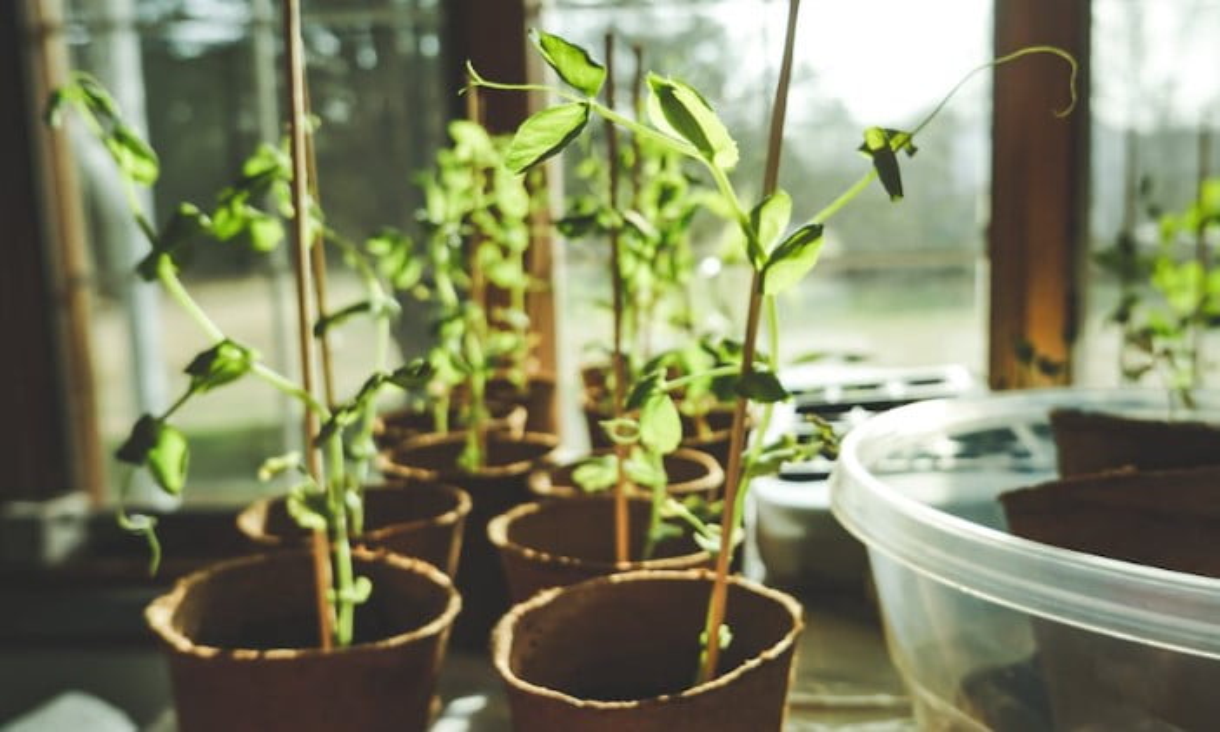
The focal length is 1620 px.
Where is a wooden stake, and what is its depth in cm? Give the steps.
Position in the image: (617, 305)
Opposite edges: (607, 33), (623, 560)
Size in pixels = sqrt((623 - 607)^2 + (560 - 33)^2) = 527 px
Actual size ≈ 16.7 cm
Depth = focal length * actual size / size in pixels = 1620 * 16.7 / 527 = 51.3 cm
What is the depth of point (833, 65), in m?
0.755
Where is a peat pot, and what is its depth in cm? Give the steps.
Position in the image: (579, 543)
Opposite edges: (492, 543), (706, 552)
Size in pixels = sqrt((706 - 492)^2 + (552 - 543)^2) = 214 px
Actual size ≈ 7.2 cm
Depth = focal length * actual size / size in pixels = 1620 * 7.2 / 214 = 54.5 cm
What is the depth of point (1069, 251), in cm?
74.5
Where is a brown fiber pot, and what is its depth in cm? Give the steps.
Position in the image: (384, 522)
Opposite edges: (237, 522), (464, 522)
Size in pixels = 464 - 237 = 227 px
Actual size ≈ 8.1 cm
Depth = focal length * actual size / size in pixels = 1620 * 8.1 / 227 = 57.8 cm
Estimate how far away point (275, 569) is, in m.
0.516
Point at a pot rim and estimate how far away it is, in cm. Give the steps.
Position in the image: (186, 645)
Opposite edges: (145, 621), (461, 600)
Size in pixels = sqrt((461 - 145)^2 + (621 - 600)^2) = 317 px
Actual size ≈ 9.2 cm
Depth = focal length * actual size / size in pixels = 1620 * 9.2 / 317 = 47.0 cm
